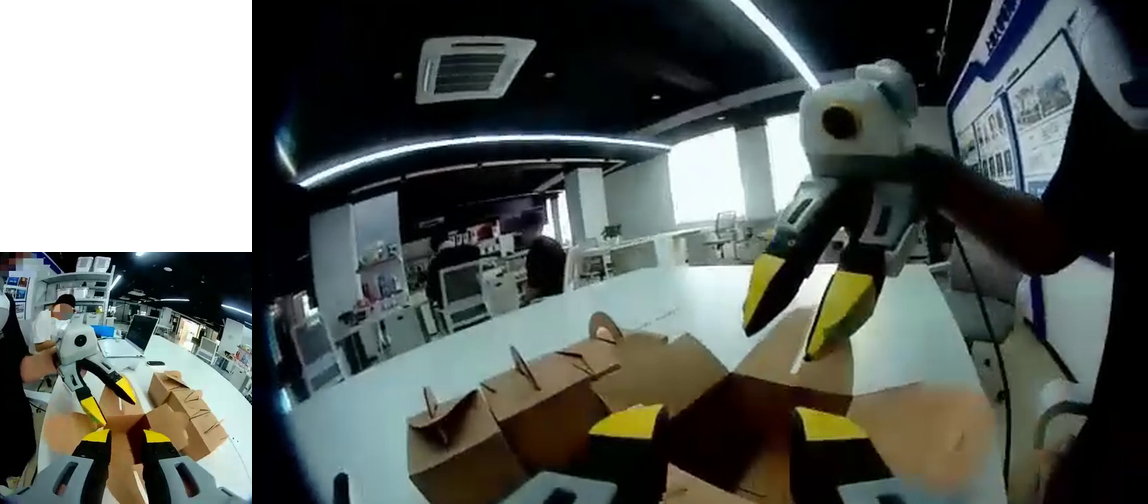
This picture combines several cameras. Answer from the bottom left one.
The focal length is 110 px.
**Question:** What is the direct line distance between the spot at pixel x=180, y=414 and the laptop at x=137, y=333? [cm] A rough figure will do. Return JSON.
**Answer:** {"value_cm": 69}

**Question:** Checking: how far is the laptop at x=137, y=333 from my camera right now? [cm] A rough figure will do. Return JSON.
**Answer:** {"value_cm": 75}

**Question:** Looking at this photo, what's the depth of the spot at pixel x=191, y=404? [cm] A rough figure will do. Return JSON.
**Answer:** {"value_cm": 24}

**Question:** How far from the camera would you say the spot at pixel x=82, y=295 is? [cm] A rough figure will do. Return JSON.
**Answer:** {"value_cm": 157}

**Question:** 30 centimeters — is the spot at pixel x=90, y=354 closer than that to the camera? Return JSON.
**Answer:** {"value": true}

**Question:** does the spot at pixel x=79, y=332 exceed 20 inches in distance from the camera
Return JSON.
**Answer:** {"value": false}

